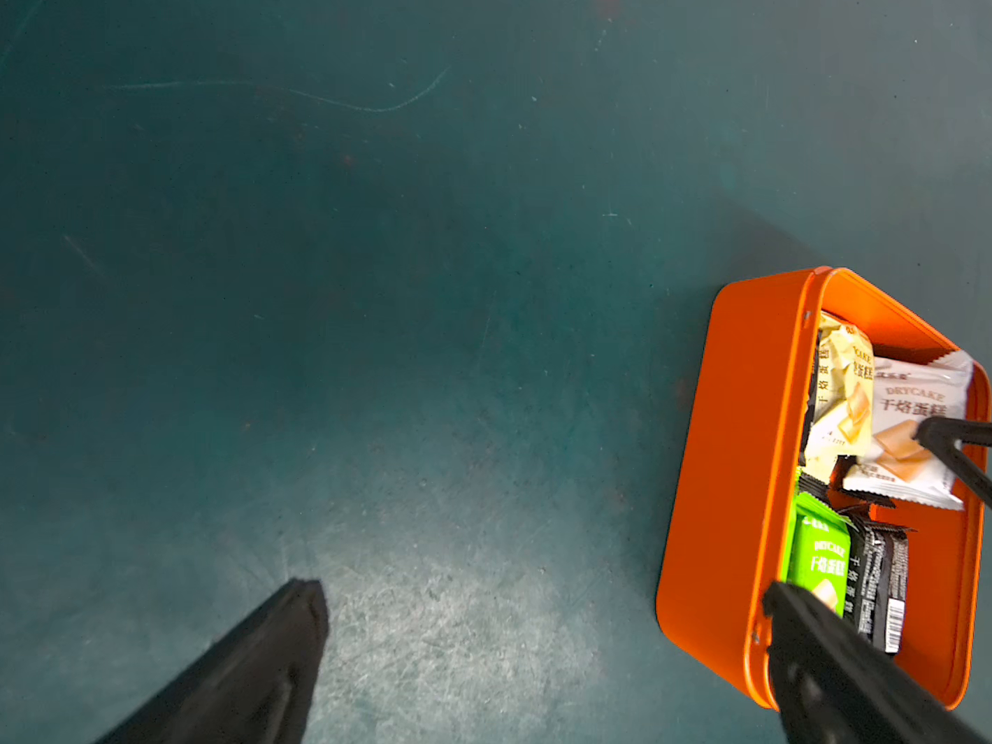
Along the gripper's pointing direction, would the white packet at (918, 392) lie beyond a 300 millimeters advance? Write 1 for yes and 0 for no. 0
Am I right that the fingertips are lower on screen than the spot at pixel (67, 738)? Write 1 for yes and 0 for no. 0.
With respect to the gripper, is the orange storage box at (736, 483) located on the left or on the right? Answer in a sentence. Measured against the claw, the orange storage box lies right.
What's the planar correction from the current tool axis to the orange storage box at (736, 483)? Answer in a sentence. It's 86 millimeters to the right and 58 millimeters down in the gripper's frame.
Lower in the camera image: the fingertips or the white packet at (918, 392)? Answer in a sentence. The fingertips are lower in the camera image.
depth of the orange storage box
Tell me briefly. The depth at the orange storage box is 212 millimeters.
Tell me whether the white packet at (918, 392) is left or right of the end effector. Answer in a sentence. From the hand's current position, the white packet at (918, 392) is to the right.
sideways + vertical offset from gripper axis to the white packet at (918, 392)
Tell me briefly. It's 203 millimeters to the right and 47 millimeters down.
